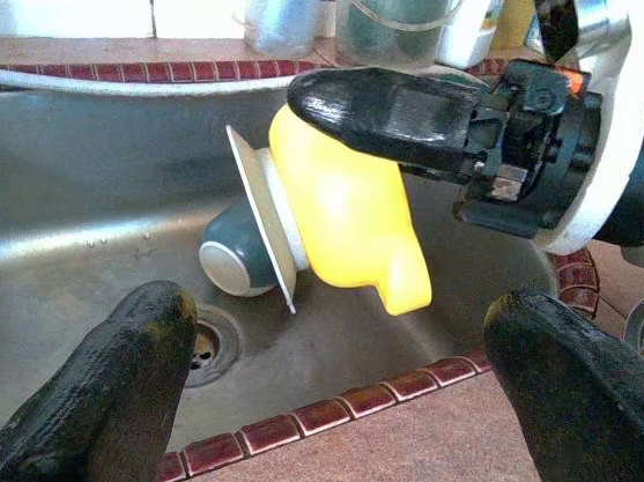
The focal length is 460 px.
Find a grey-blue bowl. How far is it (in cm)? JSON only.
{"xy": [234, 249], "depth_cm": 38.1}
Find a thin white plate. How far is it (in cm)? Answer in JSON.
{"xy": [260, 220], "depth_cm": 21.2}
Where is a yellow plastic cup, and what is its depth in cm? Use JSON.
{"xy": [340, 208], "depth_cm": 20.7}
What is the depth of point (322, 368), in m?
0.39
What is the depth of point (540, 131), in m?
0.15
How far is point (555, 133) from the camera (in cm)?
14.5
